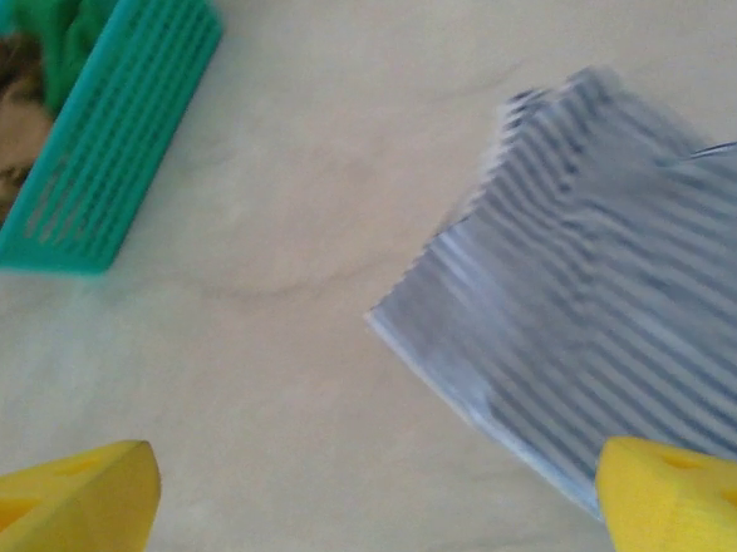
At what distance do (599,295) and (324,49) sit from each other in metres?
0.305

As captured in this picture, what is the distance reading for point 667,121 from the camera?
262mm

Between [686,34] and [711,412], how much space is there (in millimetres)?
211

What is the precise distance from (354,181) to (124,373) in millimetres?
248

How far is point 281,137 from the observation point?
40.6 cm

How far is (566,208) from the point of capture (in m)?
0.263

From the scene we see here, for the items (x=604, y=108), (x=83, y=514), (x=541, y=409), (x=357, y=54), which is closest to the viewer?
(x=83, y=514)

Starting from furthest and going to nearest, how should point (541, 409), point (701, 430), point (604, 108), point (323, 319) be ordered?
1. point (323, 319)
2. point (604, 108)
3. point (541, 409)
4. point (701, 430)

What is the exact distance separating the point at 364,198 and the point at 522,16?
0.163 metres

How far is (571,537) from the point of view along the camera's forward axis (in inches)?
8.99

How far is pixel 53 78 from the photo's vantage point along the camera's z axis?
0.449m

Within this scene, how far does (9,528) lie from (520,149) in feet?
0.859

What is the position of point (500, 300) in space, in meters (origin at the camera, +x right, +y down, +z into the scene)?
(0.067, 0.013, 0.252)

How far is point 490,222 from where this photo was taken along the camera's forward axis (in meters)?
0.261

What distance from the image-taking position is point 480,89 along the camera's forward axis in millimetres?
330

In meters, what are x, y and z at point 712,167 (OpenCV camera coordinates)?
(0.168, -0.053, 0.240)

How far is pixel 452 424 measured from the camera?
0.270 meters

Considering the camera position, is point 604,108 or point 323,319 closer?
point 604,108

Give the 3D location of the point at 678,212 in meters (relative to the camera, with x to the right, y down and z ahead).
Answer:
(0.154, -0.032, 0.243)

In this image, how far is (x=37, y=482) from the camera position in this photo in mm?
73

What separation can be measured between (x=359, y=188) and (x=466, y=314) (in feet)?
0.451

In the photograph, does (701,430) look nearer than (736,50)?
Yes

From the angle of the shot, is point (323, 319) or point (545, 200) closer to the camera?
point (545, 200)
